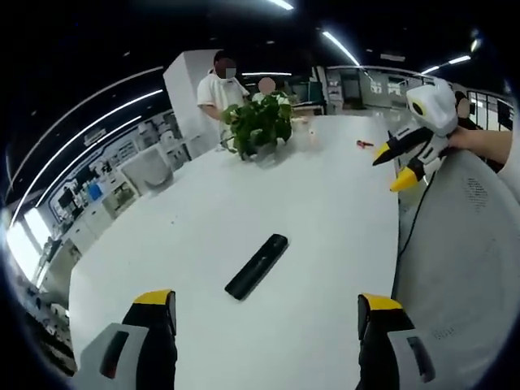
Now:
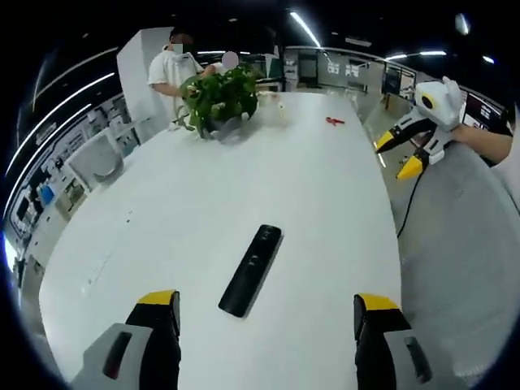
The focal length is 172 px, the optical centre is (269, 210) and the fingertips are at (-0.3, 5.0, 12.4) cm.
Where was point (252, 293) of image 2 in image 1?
[253, 283]
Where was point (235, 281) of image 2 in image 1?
[242, 273]
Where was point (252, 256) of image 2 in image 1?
[260, 257]
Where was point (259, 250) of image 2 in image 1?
[267, 253]
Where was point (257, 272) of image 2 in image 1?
[262, 268]
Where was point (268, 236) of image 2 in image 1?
[276, 243]
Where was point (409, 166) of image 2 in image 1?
[402, 178]
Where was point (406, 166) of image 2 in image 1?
[399, 178]
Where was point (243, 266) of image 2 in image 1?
[251, 263]
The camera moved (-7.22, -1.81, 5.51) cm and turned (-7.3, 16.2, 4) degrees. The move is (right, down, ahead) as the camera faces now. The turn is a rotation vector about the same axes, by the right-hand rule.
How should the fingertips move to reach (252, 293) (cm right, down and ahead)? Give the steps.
Match in image 1: (253, 283)
Lens distortion: small
Corrected for the turn = (253, 283) rotated by (7.3, -16.2, -4) degrees = (208, 265)
Parallax in x = 208 - 252 = -44 px
Pixels from centre = 208 - 269 = -61 px
Depth = (focal length * move right - pixels from centre * move ahead) / parallax = (172 * (-7.22) - (-61) * 5.51) / (-44) = (-1241.84 - (-336.11)) / (-44) = -905.73 / (-44) = 20.6 cm
Right of the camera: about -2.2 cm
Down from the camera: about 11.0 cm
Offset = (right, down, depth) - fingertips = (-2.2, 11.0, 20.6) - (-0.3, 5.0, 12.4) = (-1.9, 6.0, 8.2) cm
Between the fingers? no
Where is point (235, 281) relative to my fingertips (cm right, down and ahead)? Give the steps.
Match in image 1: (242, 273)
Lens distortion: small
Corrected for the turn = (242, 273) rotated by (7.3, -16.2, -4) degrees = (195, 257)
Parallax in x = 195 - 235 = -40 px
Pixels from centre = 195 - 269 = -74 px
Depth = (focal length * move right - pixels from centre * move ahead) / parallax = (172 * (-7.22) - (-74) * 5.51) / (-40) = (-1241.84 - (-407.74)) / (-40) = -834.1 / (-40) = 20.9 cm
Right of the camera: about -4.4 cm
Down from the camera: about 9.3 cm
Offset = (right, down, depth) - fingertips = (-4.4, 9.3, 20.9) - (-0.3, 5.0, 12.4) = (-4.1, 4.3, 8.5) cm
Between the fingers? no
